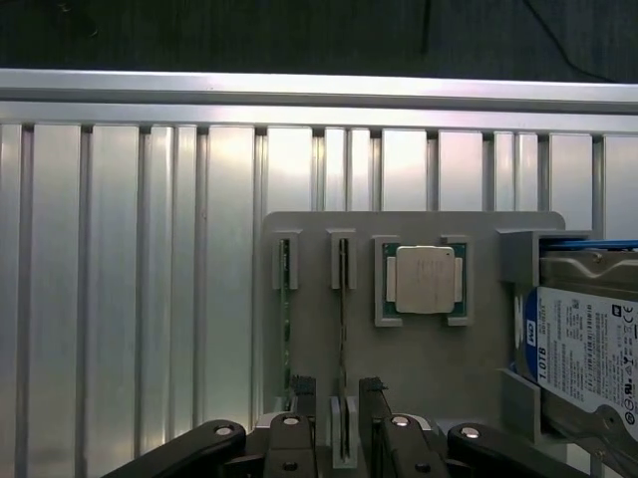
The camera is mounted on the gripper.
Q: A crop window is centered on the hard drive. To re-center it on the square silver processor chip at (424, 266), which way should it slide, left or right?
A: left
Q: To help a person at the camera spot the square silver processor chip at (424, 266), should I tell them it's left or right of the hard drive?
A: left
